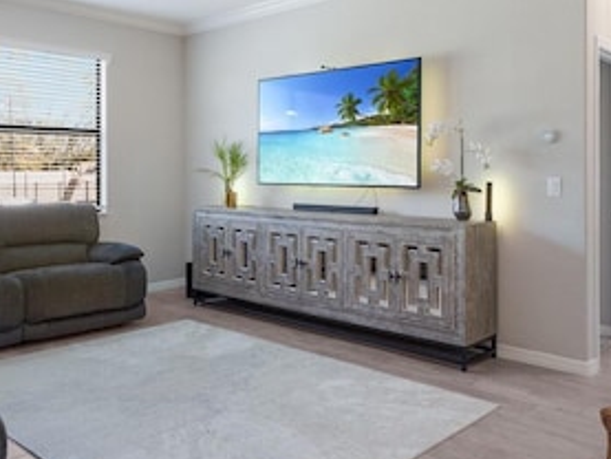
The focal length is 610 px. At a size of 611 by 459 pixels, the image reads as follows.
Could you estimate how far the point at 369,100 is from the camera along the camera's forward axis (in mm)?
4803

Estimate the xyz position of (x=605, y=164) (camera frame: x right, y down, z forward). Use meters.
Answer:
(2.27, -0.51, 4.70)

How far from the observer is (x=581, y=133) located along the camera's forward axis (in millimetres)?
3883

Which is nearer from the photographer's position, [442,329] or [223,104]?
[442,329]

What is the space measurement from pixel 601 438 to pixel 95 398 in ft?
8.57

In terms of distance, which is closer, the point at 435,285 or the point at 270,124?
the point at 435,285

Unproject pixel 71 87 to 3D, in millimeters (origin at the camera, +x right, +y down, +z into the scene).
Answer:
(-2264, -1383, 5683)

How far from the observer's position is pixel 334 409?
11.0 feet

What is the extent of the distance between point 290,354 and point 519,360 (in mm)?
1562

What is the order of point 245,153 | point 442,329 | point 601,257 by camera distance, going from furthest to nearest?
point 245,153
point 601,257
point 442,329

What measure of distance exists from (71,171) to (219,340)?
8.10ft

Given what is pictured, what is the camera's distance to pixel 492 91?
4267 mm

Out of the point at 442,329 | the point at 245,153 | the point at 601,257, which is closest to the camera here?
the point at 442,329

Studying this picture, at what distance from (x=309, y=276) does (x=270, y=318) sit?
728 mm

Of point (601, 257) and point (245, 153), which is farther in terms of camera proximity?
point (245, 153)

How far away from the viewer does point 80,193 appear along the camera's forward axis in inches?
231

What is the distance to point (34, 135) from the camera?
5474 millimetres

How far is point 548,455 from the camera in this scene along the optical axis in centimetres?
287

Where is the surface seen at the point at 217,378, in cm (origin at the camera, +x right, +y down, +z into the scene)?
(-55, 90, 377)

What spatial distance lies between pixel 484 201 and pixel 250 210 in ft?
6.67

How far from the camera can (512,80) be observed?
164 inches

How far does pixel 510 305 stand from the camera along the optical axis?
430 centimetres

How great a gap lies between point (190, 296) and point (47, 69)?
255cm
